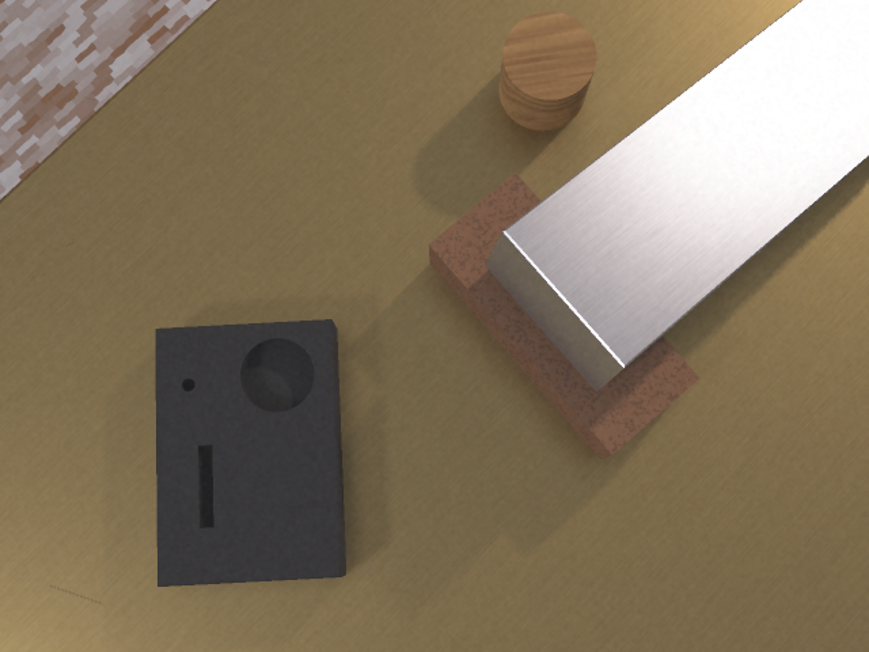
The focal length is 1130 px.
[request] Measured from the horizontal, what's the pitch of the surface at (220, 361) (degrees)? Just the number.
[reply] 0
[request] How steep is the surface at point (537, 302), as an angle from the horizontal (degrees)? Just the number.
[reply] 78
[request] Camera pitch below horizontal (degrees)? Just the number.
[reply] 80
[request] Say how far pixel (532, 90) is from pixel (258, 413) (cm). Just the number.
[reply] 13
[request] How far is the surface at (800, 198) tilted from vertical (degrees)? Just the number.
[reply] 78
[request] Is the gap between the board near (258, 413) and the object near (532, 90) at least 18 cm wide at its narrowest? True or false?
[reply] false
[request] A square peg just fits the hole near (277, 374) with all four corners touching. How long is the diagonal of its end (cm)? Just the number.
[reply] 2
